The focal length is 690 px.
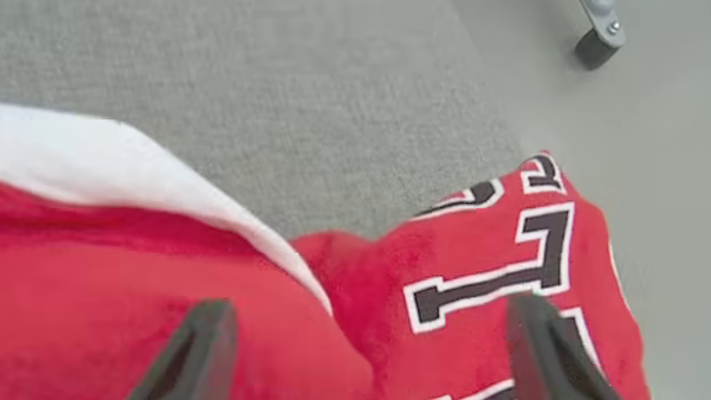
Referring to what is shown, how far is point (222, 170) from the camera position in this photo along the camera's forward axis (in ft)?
0.690

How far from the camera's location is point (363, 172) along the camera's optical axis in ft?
0.758

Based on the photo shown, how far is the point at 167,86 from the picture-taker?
0.216 meters

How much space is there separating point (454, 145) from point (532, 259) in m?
0.072

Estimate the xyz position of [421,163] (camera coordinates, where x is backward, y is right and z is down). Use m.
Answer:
(-0.243, 0.023, -0.012)

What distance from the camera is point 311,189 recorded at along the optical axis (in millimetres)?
220

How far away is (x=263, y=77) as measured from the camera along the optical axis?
234mm

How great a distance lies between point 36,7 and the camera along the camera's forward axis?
0.694 ft

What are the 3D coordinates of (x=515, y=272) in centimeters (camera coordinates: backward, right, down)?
(-18.7, 4.4, 2.0)

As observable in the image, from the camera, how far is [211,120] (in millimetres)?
218

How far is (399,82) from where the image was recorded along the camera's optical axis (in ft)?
0.847

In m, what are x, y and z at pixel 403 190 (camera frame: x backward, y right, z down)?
(-0.234, 0.016, -0.002)

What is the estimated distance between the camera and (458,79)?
0.891 feet
